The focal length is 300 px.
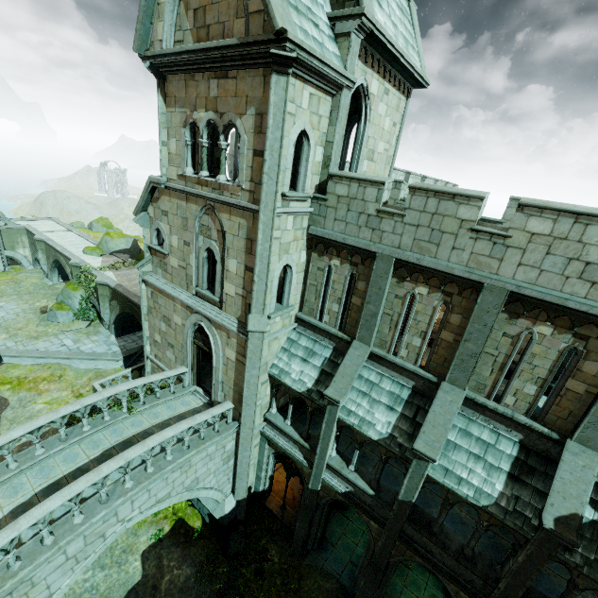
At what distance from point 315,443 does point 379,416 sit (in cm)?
355

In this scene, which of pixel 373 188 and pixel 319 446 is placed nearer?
pixel 373 188

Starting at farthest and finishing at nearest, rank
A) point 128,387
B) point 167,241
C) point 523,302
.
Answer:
point 167,241 → point 128,387 → point 523,302

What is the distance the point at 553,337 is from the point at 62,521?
46.0 feet

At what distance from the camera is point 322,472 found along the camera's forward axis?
12.0 meters

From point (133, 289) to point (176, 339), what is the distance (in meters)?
11.9

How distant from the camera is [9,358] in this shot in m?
22.2

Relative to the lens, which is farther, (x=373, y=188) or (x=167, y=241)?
(x=167, y=241)

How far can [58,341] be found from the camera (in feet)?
79.0

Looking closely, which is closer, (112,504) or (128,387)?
(112,504)

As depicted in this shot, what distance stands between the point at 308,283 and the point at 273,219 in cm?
356

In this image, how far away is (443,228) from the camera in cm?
859

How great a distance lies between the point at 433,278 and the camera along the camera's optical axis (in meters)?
9.29

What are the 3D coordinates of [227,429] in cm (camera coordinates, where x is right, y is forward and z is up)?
(-293, 1233, -532)

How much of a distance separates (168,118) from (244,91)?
404 cm

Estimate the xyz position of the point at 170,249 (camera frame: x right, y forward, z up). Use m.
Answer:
(-5.62, 13.22, 2.14)

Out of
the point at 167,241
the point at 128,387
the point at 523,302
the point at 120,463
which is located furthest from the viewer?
the point at 167,241

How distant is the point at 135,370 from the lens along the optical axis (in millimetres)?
23383

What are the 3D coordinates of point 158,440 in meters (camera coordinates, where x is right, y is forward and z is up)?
(-4.47, 9.58, -4.49)

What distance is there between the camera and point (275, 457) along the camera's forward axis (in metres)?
14.7

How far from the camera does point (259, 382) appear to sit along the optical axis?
455 inches

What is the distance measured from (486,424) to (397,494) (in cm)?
427

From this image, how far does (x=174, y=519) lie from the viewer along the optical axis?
1451cm
